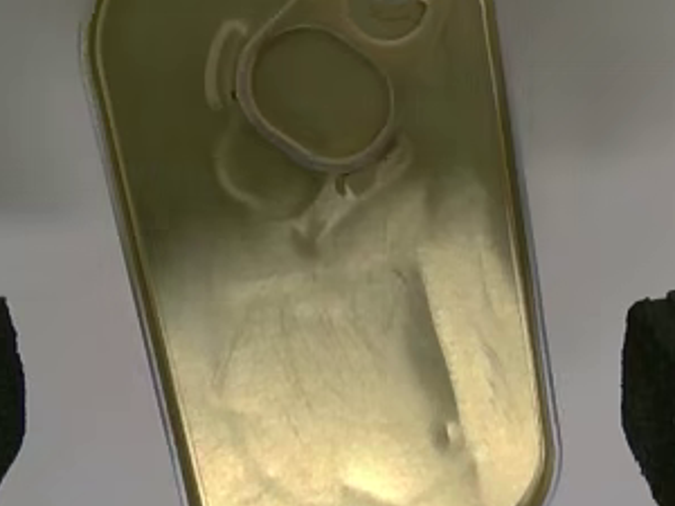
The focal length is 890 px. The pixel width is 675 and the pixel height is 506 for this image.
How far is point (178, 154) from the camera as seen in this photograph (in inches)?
4.75

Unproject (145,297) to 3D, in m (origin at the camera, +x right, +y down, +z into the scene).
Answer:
(-0.027, 0.006, 0.125)

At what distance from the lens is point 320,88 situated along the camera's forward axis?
119 millimetres

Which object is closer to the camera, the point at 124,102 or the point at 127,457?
the point at 124,102

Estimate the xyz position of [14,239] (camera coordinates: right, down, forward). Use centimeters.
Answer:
(-5.9, -0.2, 16.5)

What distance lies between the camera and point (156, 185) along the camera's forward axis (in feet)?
0.399

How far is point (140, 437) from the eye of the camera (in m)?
0.174

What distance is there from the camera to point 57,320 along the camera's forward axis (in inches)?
6.63

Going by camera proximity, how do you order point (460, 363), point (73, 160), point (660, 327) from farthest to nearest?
point (73, 160), point (460, 363), point (660, 327)

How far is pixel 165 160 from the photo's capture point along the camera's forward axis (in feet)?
0.396

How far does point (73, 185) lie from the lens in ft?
0.538

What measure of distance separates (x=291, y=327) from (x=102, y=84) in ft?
0.137

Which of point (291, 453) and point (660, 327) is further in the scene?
point (291, 453)

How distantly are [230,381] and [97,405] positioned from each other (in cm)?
5.6

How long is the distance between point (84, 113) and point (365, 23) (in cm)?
6.7

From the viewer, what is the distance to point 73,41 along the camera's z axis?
0.160m

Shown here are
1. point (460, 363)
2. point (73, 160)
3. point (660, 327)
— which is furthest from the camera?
point (73, 160)

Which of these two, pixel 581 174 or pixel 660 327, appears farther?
pixel 581 174

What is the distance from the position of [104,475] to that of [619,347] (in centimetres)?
10.7

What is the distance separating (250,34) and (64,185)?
63 mm

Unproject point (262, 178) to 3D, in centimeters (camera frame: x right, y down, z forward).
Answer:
(-1.0, -1.0, 12.2)

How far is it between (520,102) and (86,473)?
0.111 m

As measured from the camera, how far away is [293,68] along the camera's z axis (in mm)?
118
